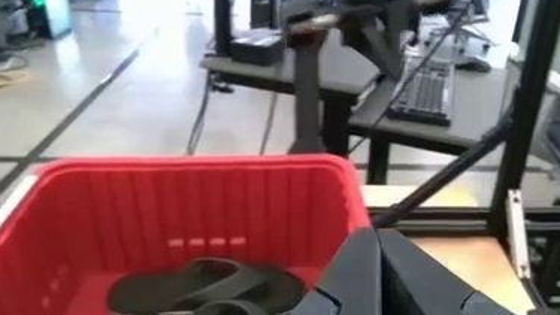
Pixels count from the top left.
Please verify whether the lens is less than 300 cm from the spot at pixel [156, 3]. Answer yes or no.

no

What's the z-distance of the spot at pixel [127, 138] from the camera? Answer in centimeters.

About 315.6 cm from the camera.

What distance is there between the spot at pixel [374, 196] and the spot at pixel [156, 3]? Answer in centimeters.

554.2 cm

